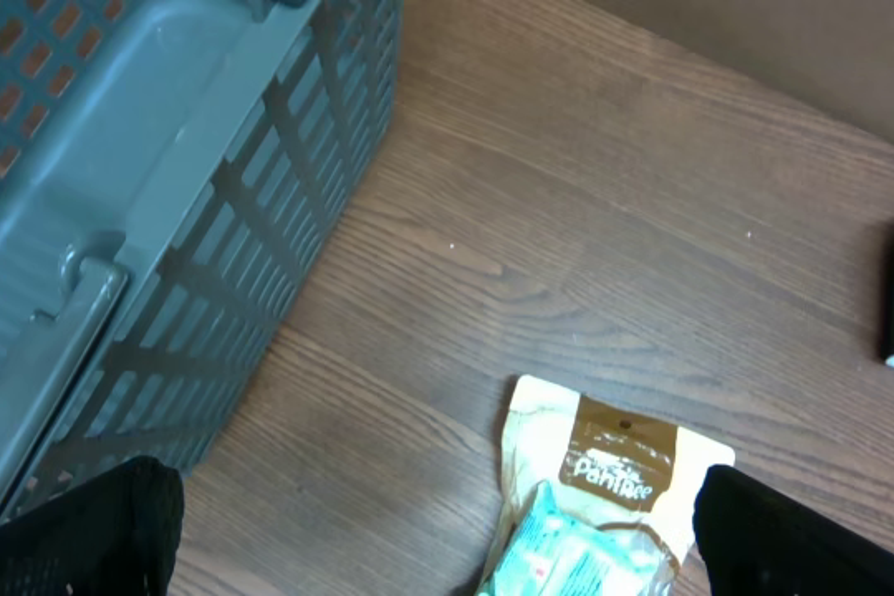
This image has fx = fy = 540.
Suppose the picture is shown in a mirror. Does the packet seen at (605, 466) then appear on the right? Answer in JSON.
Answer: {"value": "no"}
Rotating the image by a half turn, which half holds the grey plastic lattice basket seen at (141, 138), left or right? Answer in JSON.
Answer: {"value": "right"}
